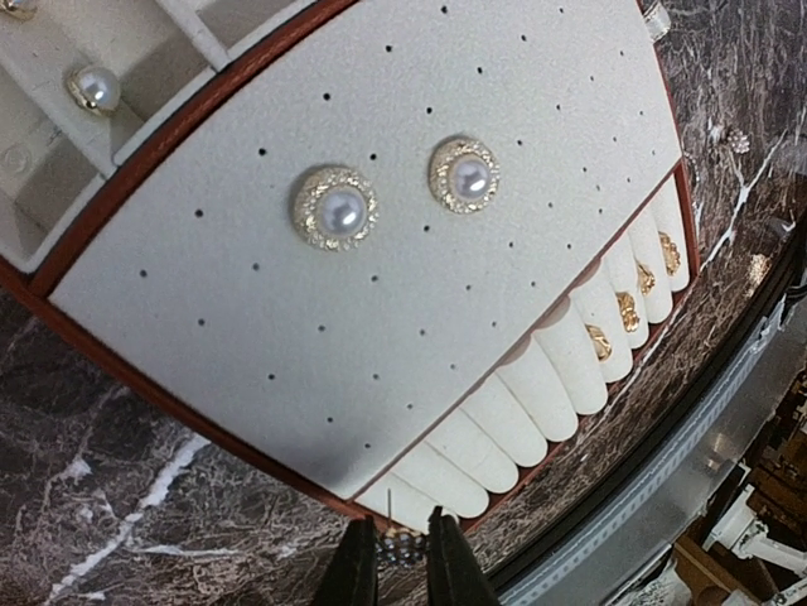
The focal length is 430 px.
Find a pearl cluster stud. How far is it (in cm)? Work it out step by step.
Location: (334, 205)
Edge pixels: (317, 247), (355, 172)
Size in the image = √((355 - 317)² + (247 - 172)²) = 84 px
Actual size ≈ 1.4 cm
Distance = focal length · actual size / size in the image = 430 · 1.4 / 84 = 7.2 cm
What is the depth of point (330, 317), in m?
0.08
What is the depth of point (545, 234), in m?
0.10
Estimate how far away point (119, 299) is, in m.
0.07
